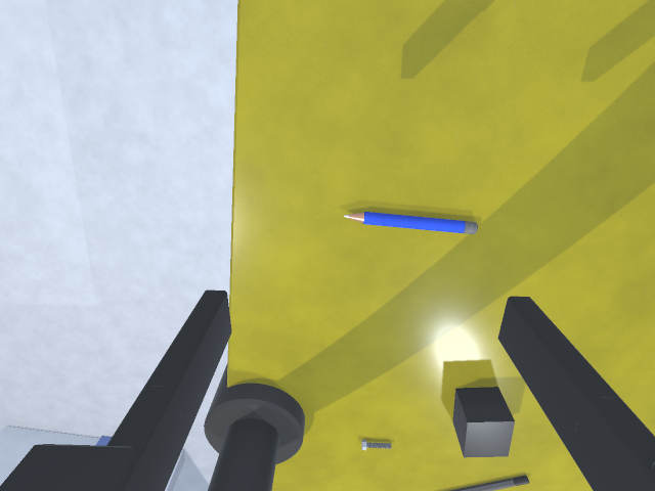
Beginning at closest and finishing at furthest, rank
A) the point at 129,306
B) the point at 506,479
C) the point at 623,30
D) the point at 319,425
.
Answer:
the point at 623,30 < the point at 319,425 < the point at 506,479 < the point at 129,306

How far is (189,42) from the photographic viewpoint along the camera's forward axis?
89.9 centimetres

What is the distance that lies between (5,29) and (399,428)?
1243mm

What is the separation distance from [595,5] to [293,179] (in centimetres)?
19.0

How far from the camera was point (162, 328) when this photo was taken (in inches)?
51.27

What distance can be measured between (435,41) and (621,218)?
17.1 cm

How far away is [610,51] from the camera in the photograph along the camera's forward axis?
0.665 ft

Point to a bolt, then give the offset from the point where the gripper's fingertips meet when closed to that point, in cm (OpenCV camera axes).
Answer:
(376, 445), offset (3.4, 16.8, 23.0)

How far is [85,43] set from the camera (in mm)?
909

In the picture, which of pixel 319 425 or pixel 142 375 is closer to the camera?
pixel 319 425

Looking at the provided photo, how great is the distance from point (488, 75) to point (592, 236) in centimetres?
13.4

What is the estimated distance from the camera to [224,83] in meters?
0.937

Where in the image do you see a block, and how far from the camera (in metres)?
(482, 421), 0.287 metres

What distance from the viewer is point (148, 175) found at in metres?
1.053

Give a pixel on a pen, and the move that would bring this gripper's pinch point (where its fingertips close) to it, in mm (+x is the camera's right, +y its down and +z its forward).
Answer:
(415,222), offset (46, -37, 125)

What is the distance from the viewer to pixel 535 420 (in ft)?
1.091

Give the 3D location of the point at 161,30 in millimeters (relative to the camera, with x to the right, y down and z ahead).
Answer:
(-403, -522, 890)

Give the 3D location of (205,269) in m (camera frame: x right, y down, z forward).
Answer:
(-0.395, 0.078, 1.186)

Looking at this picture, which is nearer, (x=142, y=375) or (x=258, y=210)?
(x=258, y=210)

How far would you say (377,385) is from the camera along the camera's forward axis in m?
0.321
